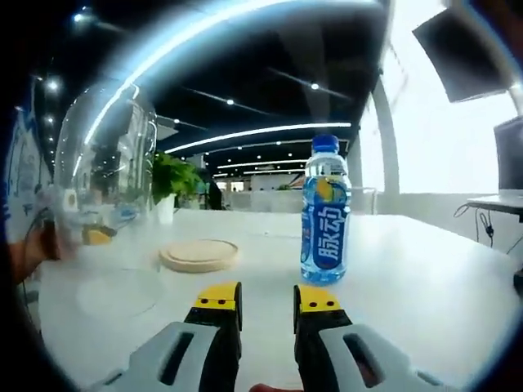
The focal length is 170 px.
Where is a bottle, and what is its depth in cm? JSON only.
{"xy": [324, 214], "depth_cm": 21.1}
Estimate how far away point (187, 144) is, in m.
4.285
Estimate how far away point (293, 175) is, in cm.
477.6
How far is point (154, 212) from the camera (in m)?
0.622
